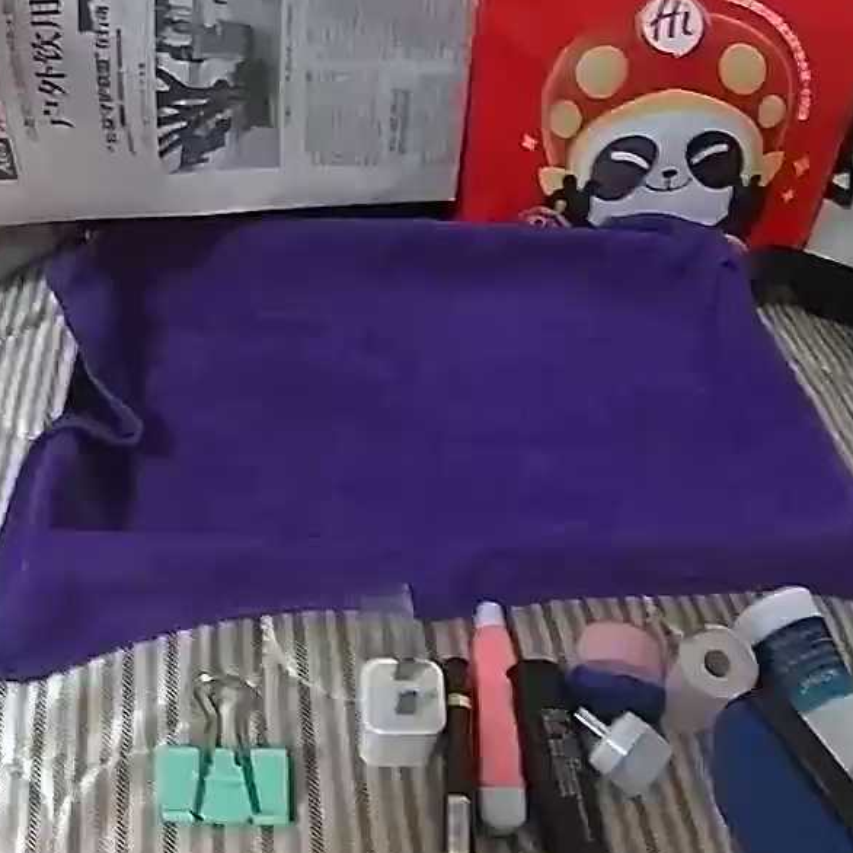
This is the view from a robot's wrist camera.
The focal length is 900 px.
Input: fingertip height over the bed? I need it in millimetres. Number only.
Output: 162
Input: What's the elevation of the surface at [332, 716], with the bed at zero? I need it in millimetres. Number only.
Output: 0
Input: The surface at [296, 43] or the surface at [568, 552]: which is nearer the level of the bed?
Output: surface at [568, 552]
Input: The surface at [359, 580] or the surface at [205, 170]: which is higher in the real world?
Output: surface at [205, 170]
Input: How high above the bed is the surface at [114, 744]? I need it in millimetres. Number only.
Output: 0
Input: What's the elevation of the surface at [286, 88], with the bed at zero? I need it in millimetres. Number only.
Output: 108
